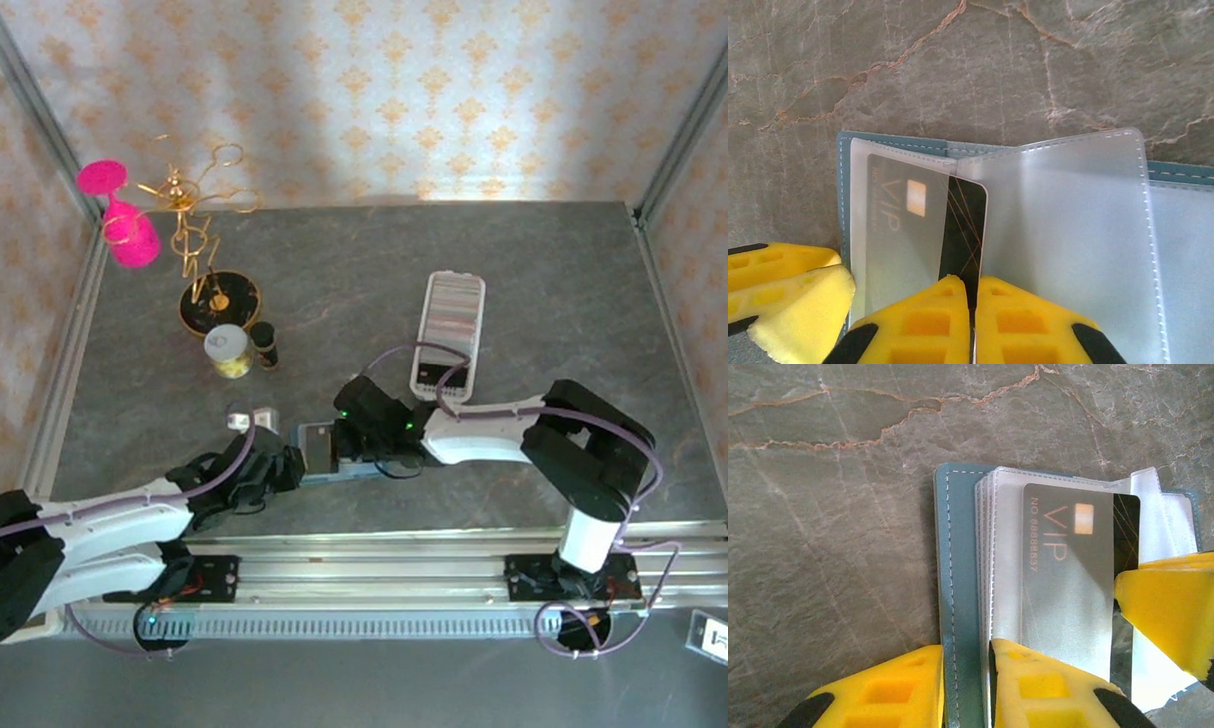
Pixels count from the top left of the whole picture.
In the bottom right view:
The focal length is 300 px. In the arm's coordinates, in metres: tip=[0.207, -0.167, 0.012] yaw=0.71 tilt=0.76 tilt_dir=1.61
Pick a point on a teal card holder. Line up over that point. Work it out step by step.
Teal card holder: at (954, 591)
Where the gripper would land: (971, 657)
Gap right in the picture ≈ -0.006 m
Gap up in the picture ≈ 0.021 m
Picture right, in the arm's axes = (cos(yaw), sin(yaw)) = (cos(0.71), sin(0.71)) = (0.758, 0.652)
Picture up, in the arm's axes = (-sin(yaw), cos(yaw)) = (-0.652, 0.758)
Move = gap right × picture right + gap up × picture up = -0.006 × (0.758, 0.652) + 0.021 × (-0.652, 0.758) = (-0.018, 0.012) m
New position = tip + move = (0.207, -0.167) + (-0.018, 0.012) = (0.189, -0.155) m
Distance to move = √((-0.018)² + 0.012²) = 0.022 m
Lined up before moving (within 0.02 m)? 0.022 ≥ 0.02, so no
